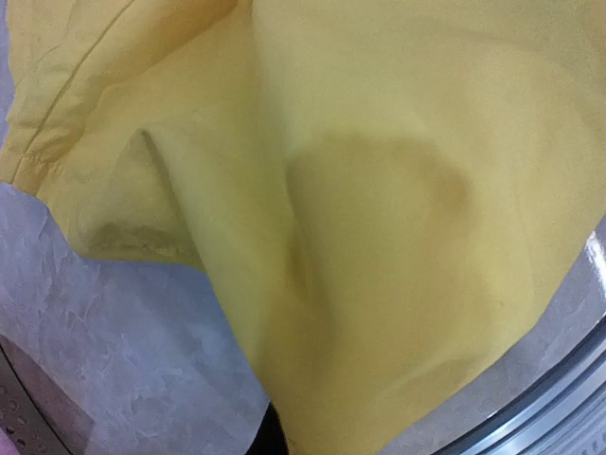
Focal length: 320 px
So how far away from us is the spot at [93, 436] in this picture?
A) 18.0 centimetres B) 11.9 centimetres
A
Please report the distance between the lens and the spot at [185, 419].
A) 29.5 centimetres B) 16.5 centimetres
B
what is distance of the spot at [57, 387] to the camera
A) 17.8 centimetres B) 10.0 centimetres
A
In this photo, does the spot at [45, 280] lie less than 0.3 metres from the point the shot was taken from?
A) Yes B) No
A
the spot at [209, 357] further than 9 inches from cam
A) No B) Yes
A
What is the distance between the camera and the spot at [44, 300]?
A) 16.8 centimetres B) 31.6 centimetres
A
